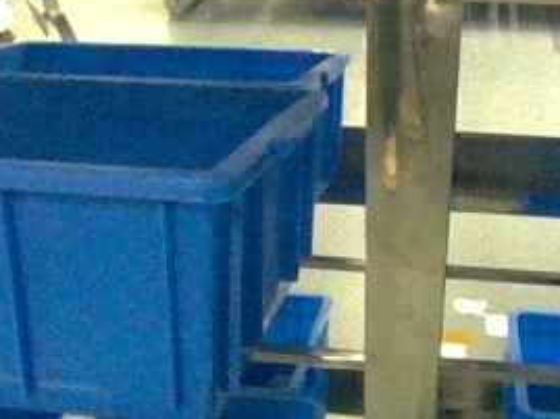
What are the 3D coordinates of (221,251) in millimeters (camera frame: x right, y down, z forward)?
(-34, 26, 519)

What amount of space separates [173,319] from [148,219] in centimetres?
6.5

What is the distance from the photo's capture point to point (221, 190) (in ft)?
1.582

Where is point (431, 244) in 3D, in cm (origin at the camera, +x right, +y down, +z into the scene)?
(7.0, 1.7, 38.3)

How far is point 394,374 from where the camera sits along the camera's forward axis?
1.381 feet

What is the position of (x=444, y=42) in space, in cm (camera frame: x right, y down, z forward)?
(6.7, -6.8, 34.2)

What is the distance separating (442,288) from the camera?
1.292 ft

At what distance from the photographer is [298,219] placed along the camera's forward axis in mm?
772

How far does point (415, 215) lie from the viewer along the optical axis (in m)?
0.376

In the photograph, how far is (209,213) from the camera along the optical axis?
0.500 meters

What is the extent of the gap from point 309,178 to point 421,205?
0.446 metres

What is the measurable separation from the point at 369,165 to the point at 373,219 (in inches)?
1.05

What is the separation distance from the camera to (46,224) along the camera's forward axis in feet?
1.708

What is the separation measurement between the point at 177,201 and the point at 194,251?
0.033 meters

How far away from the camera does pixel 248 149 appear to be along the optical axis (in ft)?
1.824

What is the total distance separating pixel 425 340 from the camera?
408 mm
